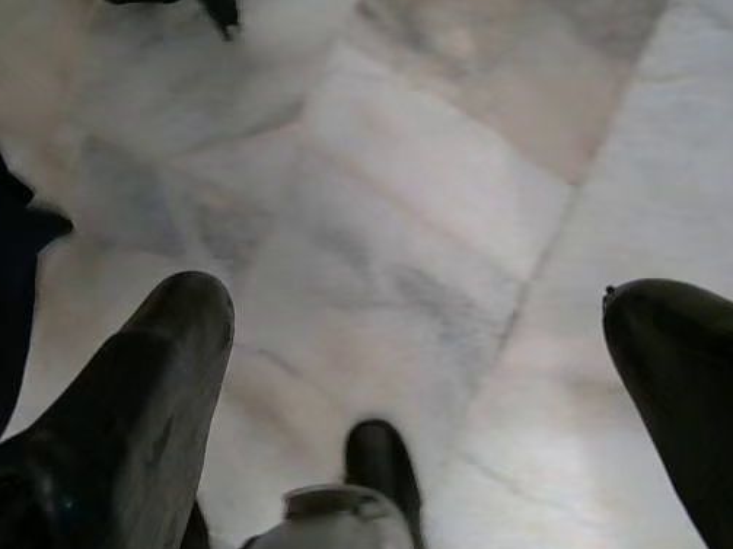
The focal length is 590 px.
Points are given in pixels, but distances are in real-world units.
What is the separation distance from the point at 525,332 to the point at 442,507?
7.76 inches

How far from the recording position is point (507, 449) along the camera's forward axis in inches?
24.08

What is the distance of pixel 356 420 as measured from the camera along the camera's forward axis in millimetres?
628

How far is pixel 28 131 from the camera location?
2.550 feet

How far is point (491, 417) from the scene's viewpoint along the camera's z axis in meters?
0.61

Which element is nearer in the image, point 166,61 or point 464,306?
point 464,306

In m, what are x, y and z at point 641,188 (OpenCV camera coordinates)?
(0.280, -0.088, 0.615)

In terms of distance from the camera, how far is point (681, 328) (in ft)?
0.27

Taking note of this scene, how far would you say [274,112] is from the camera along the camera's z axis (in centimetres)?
67.1

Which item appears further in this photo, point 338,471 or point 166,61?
point 166,61

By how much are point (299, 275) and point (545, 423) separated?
0.29 m

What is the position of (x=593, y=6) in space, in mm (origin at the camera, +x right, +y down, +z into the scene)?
(244, -288, 634)

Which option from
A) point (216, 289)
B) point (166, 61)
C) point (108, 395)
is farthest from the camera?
point (166, 61)

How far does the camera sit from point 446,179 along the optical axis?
0.64 metres

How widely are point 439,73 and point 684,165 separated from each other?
26.8 centimetres

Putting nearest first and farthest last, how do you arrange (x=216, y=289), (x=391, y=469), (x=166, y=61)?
(x=216, y=289) < (x=391, y=469) < (x=166, y=61)

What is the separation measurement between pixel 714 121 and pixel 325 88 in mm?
406

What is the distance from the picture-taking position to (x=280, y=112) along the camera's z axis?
2.196 feet

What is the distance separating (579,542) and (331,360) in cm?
29.9

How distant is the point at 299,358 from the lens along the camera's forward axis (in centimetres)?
63.9

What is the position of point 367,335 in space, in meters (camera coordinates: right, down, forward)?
(0.001, 0.065, 0.633)

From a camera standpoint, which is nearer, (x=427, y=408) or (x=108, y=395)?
(x=108, y=395)

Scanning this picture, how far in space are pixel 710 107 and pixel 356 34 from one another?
0.38m
